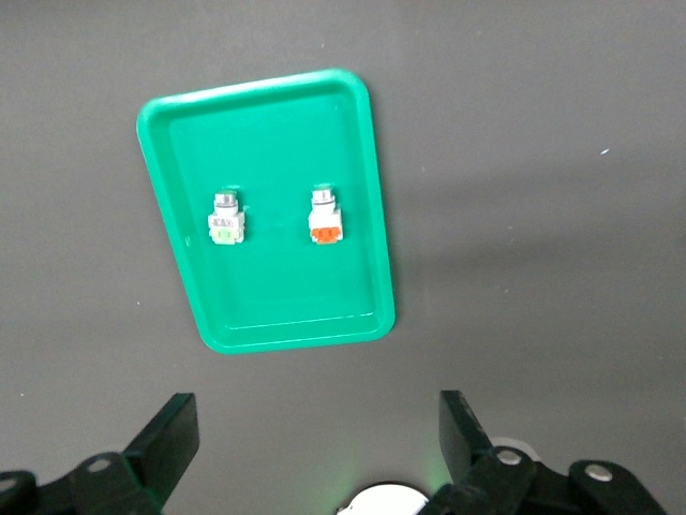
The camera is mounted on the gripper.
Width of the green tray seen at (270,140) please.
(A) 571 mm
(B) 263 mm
(B)
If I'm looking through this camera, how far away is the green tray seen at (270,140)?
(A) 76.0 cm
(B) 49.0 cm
(B)
